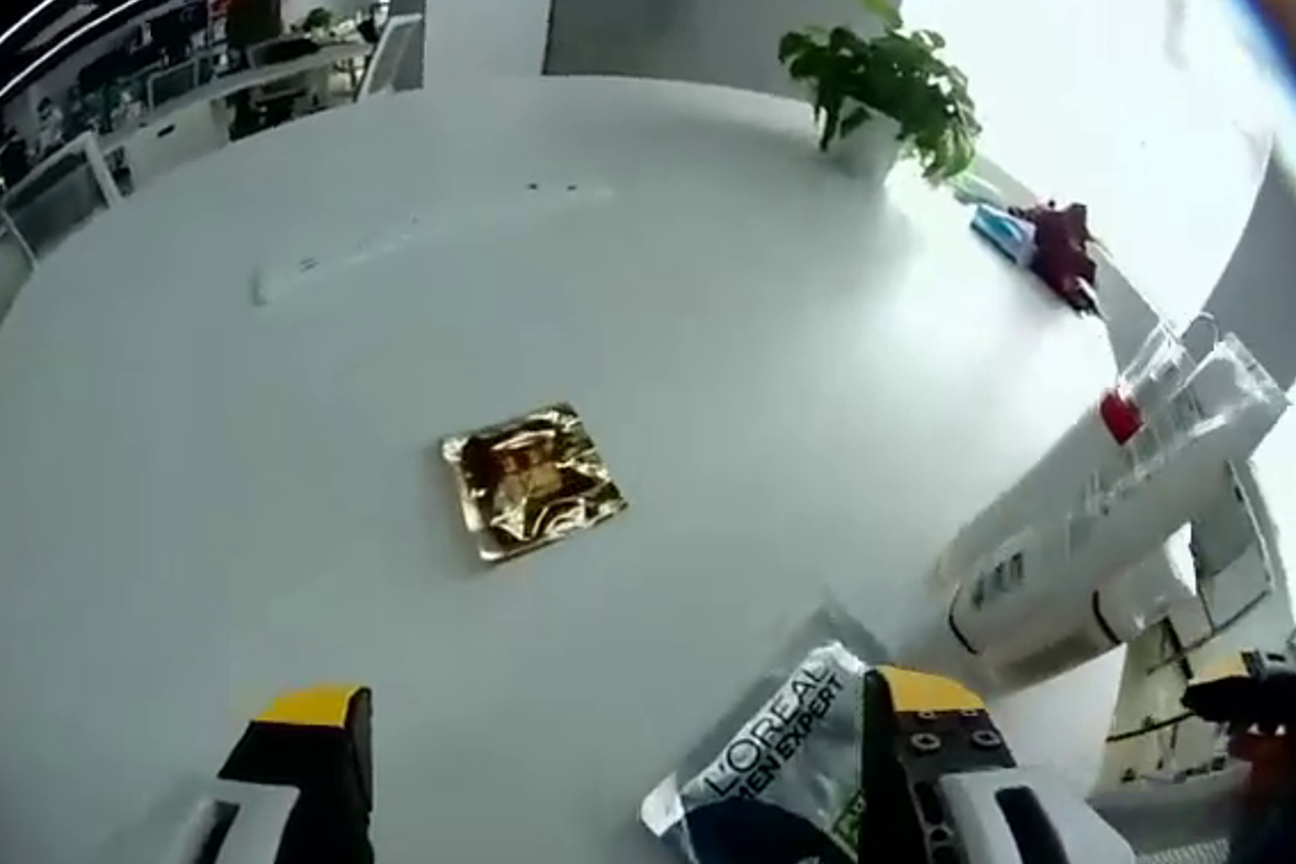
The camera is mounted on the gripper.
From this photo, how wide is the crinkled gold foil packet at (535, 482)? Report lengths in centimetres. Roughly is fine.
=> Measured across, the crinkled gold foil packet at (535, 482) comes to 6 cm.
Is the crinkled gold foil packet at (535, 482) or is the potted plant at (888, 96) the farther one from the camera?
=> Of the crinkled gold foil packet at (535, 482) and the potted plant at (888, 96), the camera is farther from the potted plant.
